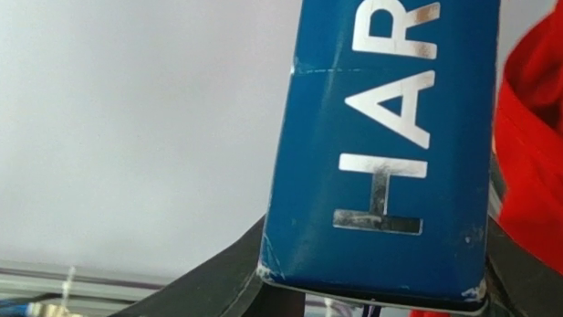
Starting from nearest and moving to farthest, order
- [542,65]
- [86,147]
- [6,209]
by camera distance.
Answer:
[542,65] → [86,147] → [6,209]

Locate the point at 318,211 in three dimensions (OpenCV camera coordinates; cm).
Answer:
(0.6, 0.7, 8.3)

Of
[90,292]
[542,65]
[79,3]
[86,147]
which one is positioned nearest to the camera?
[542,65]

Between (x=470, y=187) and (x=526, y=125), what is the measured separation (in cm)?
30.2

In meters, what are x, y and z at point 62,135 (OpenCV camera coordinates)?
(-0.200, -0.022, 0.587)

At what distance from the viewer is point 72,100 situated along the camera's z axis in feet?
1.849

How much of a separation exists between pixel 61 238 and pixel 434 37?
2.116ft

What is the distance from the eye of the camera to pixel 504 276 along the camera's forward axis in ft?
0.291

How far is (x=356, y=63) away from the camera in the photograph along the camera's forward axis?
8.6 cm

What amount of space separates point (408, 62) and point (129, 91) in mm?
501

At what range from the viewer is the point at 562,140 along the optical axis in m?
0.334

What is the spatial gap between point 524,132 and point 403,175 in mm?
306

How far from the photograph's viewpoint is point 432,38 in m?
0.086

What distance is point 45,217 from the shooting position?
0.650 metres

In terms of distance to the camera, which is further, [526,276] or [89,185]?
[89,185]

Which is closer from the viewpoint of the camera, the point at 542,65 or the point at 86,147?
the point at 542,65

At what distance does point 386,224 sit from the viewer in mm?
81

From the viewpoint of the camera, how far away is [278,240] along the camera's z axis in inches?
3.30

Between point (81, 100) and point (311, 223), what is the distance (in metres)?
0.518

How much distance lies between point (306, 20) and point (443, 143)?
2.8 cm

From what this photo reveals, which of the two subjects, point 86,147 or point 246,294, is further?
point 86,147

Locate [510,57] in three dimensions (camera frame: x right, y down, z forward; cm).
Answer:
(15.5, -6.9, 37.8)

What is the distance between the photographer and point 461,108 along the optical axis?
3.27 inches
